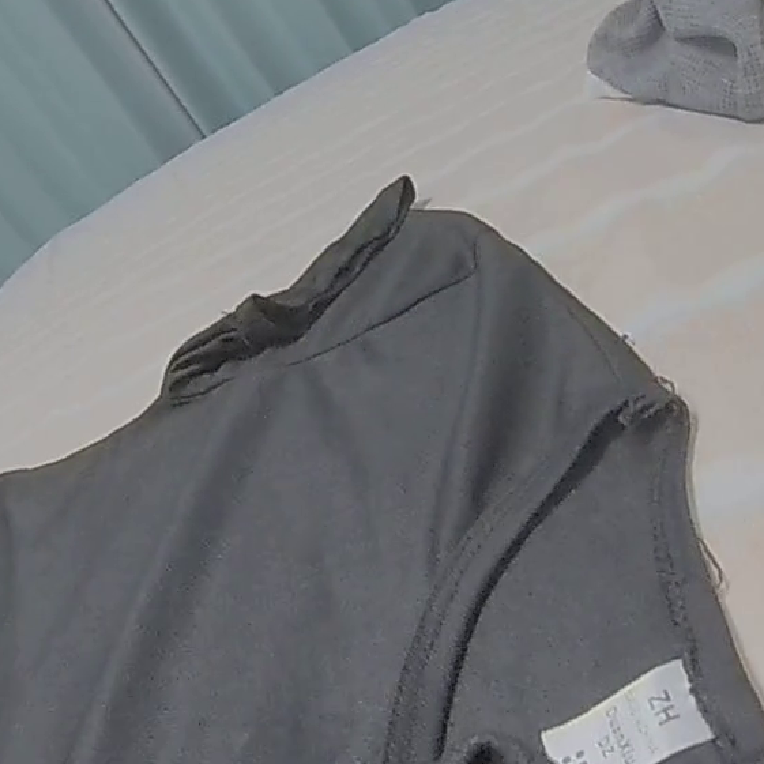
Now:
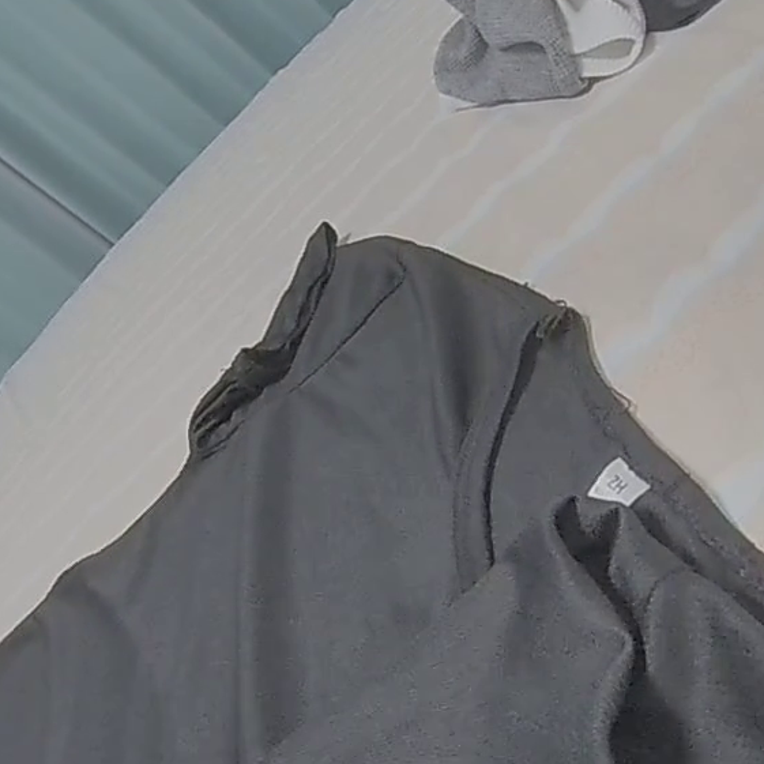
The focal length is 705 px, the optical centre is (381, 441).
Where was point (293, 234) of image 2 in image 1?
[369, 181]
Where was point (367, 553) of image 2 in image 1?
[289, 630]
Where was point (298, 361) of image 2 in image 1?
[315, 331]
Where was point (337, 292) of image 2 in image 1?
[389, 262]
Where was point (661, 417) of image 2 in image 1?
[758, 620]
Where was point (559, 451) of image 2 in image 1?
[594, 604]
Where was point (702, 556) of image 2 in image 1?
out of view
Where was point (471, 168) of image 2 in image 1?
[599, 167]
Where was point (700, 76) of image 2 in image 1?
out of view
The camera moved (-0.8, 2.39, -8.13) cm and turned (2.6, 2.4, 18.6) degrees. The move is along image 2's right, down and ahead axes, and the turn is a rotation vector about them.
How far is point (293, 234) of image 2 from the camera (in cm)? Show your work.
Match in image 1: (369, 181)
Lens distortion: too large to triangulate
Depth: about 56.6 cm
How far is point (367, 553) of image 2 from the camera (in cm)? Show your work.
Match in image 1: (289, 630)
Lens distortion: small
With the camera's turn undone = (289, 630) rotated by (-2.6, -2.4, -18.6) degrees = (330, 690)
Parallax in y = 690 - 553 = 137 px
Pixels from centre = 690 - 441 = 249 px
Depth = (focal length * move down - pixels from centre * move ahead) / parallax = (705 * 2.39 - 249 * (-8.13)) / 137 = (1684.95 - (-2024.37)) / 137 = 3709.32 / 137 = 27.1 cm
